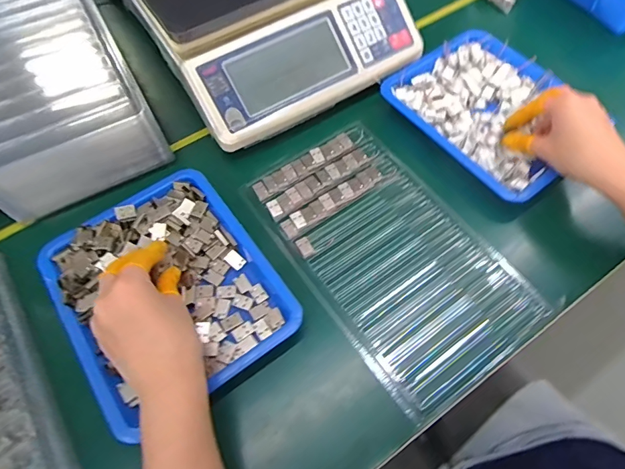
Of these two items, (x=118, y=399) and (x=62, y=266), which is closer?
(x=118, y=399)

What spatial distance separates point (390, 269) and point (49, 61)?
44.3 cm

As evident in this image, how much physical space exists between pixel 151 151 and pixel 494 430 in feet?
1.664

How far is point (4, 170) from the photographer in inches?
16.62

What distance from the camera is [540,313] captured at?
38.8cm

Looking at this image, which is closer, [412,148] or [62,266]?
[62,266]

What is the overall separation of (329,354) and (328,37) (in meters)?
0.351

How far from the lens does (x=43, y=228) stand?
1.567ft

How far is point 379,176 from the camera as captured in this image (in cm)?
46.7

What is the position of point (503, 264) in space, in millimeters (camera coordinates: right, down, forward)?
(185, 29, 405)

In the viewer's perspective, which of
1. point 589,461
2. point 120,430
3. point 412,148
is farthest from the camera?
point 412,148

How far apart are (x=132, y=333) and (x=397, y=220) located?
26.9 cm

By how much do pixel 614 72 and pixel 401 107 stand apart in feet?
1.192

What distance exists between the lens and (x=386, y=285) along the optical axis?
1.372 ft

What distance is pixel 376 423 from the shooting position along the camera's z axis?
35.5cm

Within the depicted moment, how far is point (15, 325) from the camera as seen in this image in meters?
0.399

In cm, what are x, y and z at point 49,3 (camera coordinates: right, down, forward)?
(-31.5, -27.9, 54.6)

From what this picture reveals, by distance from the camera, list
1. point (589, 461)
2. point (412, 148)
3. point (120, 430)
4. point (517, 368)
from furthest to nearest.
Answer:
1. point (517, 368)
2. point (412, 148)
3. point (589, 461)
4. point (120, 430)

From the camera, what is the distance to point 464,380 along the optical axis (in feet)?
1.211

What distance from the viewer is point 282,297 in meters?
0.392

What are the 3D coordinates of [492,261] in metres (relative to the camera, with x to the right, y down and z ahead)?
(0.177, 0.027, 0.413)

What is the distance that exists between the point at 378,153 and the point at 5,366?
1.316 ft

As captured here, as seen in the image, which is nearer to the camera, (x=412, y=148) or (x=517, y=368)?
(x=412, y=148)
